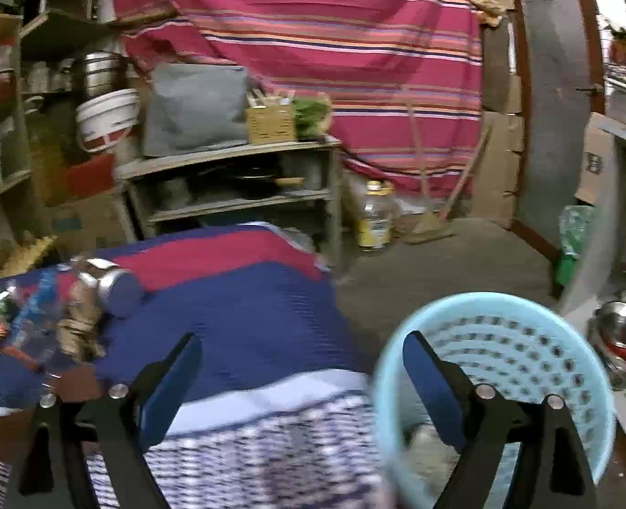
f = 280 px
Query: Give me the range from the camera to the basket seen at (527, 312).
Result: About 241 millimetres.
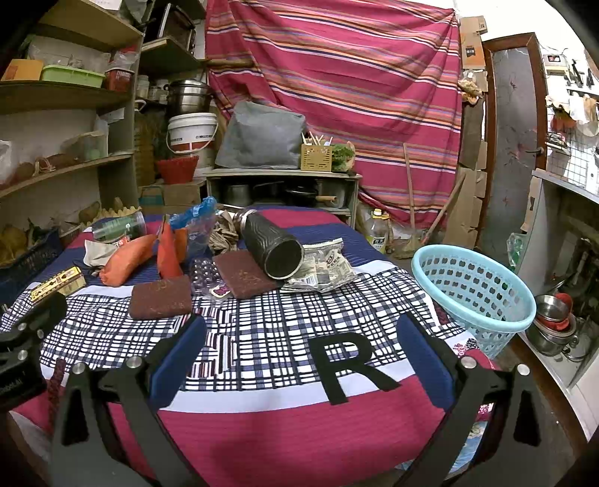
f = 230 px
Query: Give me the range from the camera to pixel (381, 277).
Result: About 305 millimetres.
